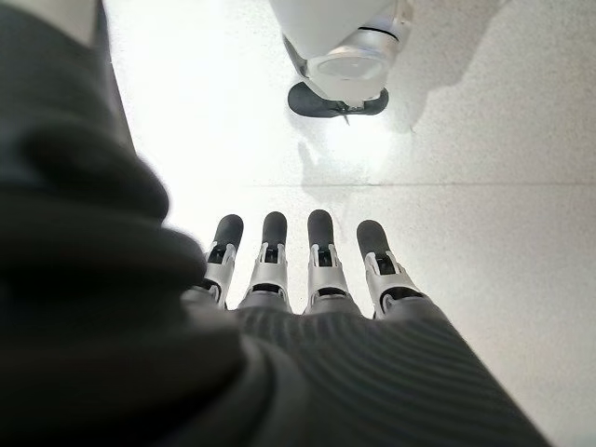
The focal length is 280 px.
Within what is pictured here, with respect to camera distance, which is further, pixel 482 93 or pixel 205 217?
pixel 205 217

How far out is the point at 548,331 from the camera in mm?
599

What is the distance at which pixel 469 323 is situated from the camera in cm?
62.8

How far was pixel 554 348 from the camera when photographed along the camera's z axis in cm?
61.0

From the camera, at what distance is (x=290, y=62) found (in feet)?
1.702

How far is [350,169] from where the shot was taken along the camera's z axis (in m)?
0.560

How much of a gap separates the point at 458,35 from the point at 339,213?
36.0cm

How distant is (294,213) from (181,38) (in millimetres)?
416

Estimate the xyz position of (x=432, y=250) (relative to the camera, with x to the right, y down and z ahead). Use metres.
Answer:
(0.336, 0.056, 0.582)

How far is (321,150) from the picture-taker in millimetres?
559

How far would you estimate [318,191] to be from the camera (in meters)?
0.590

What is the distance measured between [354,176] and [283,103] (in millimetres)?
202

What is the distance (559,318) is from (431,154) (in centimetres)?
47.2

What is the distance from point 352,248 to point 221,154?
1.179ft

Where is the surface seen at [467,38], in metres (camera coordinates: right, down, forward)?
(0.318, -0.303, 0.450)

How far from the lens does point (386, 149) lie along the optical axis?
1.748 feet

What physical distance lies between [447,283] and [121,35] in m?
0.859

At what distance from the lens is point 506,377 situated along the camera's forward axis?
2.172 feet

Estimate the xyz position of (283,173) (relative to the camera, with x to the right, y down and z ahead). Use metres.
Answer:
(0.022, -0.108, 0.594)
